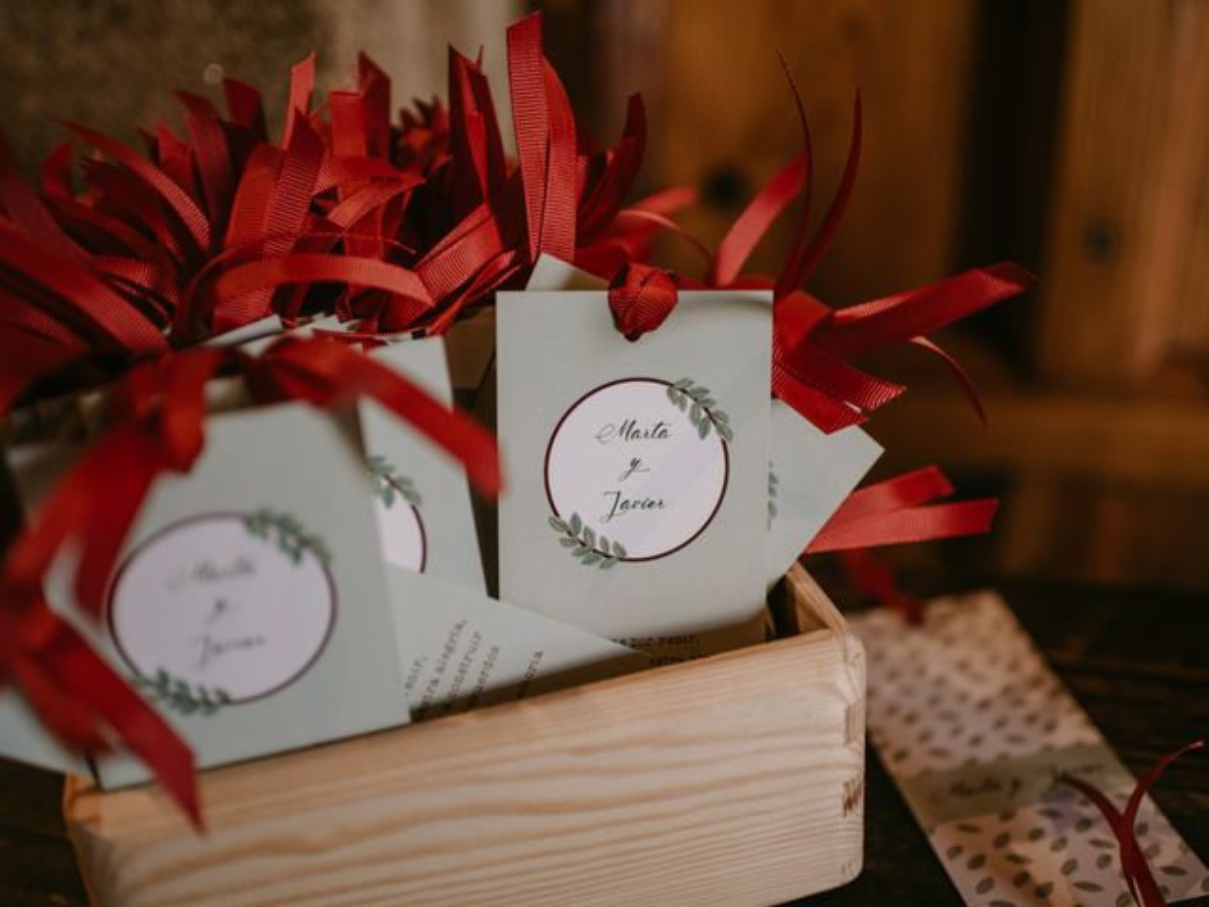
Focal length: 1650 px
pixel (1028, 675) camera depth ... 43.4 centimeters
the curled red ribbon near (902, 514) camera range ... 35.9 centimeters
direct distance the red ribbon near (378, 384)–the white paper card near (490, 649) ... 6.3 centimeters
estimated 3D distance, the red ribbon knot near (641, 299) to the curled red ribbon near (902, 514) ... 8.6 centimeters
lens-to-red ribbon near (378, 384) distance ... 28.4 centimeters
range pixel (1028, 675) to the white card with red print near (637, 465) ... 16.1 centimeters
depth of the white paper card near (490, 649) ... 31.9 centimeters
